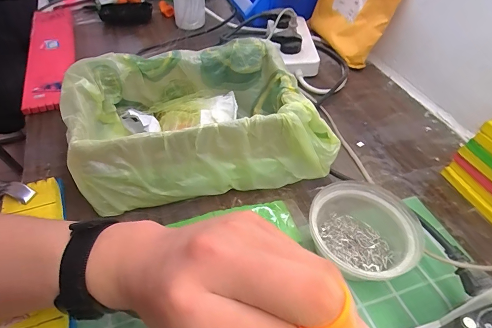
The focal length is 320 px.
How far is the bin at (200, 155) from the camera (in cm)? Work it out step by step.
Edge pixels: (67, 166), (325, 122)
True size: about 31.5 cm
Size in the image = sqrt((325 - 67)^2 + (166 - 122)^2) = 262 px
Distance = focal length * true size / size in the image = 320 * 31.5 / 262 = 38.5 cm
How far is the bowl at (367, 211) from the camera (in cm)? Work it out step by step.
Edge pixels: (310, 231), (423, 231)
True size: about 11.2 cm
Size in the image = 423 - 310 = 113 px
Distance = focal length * true size / size in the image = 320 * 11.2 / 113 = 31.7 cm
